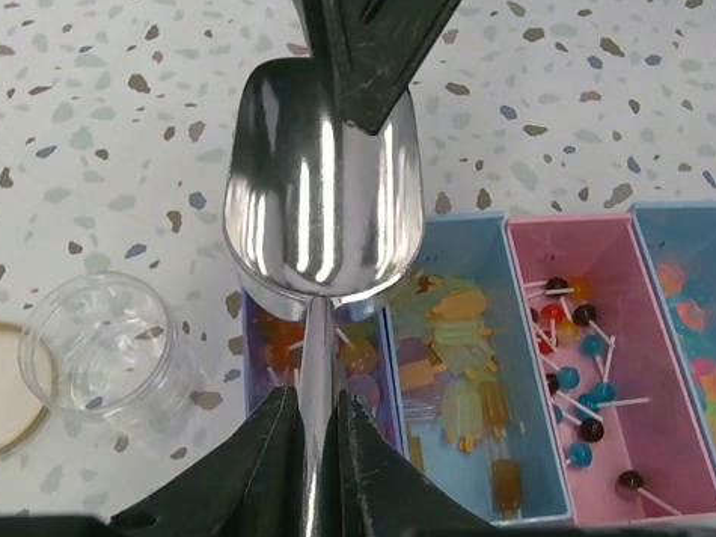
<question>Depth of the spot at pixel x=152, y=418 from the viewer?</question>
<answer>about 35.0 cm</answer>
<question>Compute the depth of the spot at pixel x=97, y=309 in camera coordinates.</question>
<answer>about 38.3 cm</answer>
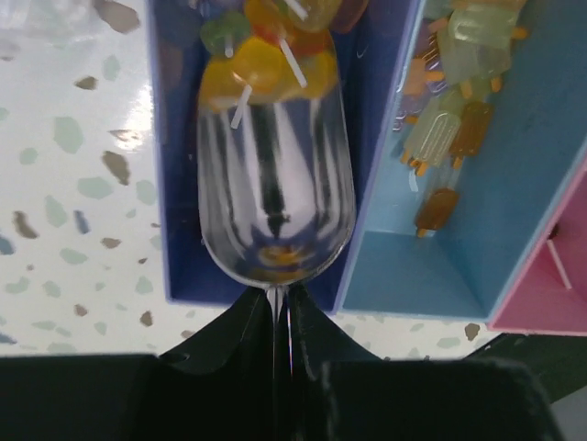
<question>Depth of the spot at pixel x=497, y=199 from the viewer?</question>
<answer>about 17.1 cm</answer>
<question>Compute the depth of the spot at pixel x=282, y=122 in camera coordinates.</question>
<answer>about 12.3 cm</answer>
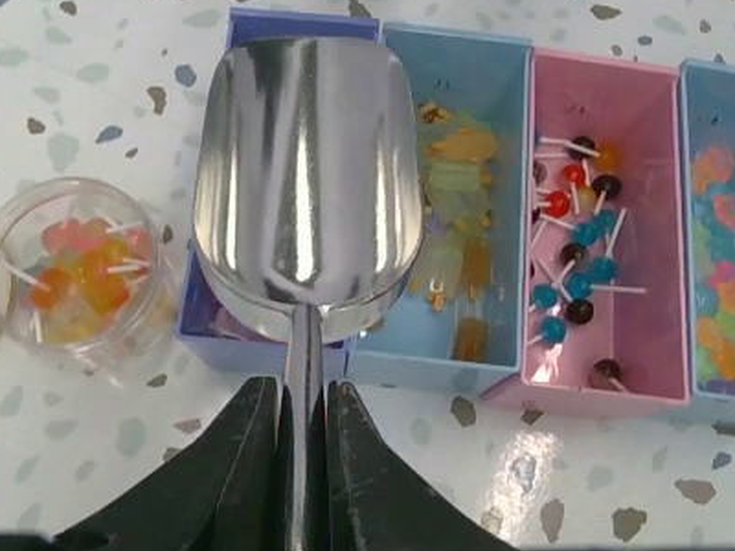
<question>Depth of the spot at pixel x=215, y=313 from the viewer?</question>
<answer>about 36.3 cm</answer>
<question>Compute the depth of the spot at pixel x=653, y=212 in camera coordinates.</question>
<answer>about 36.4 cm</answer>
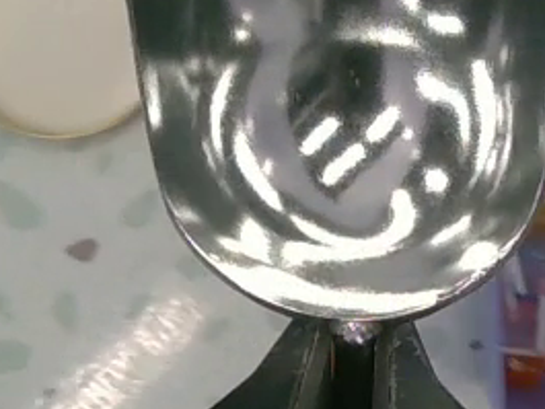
<question>Depth of the spot at pixel x=93, y=299 from the viewer?</question>
<answer>about 30.5 cm</answer>
<question>Compute the depth of the spot at pixel x=5, y=175 in camera coordinates.</question>
<answer>about 31.1 cm</answer>
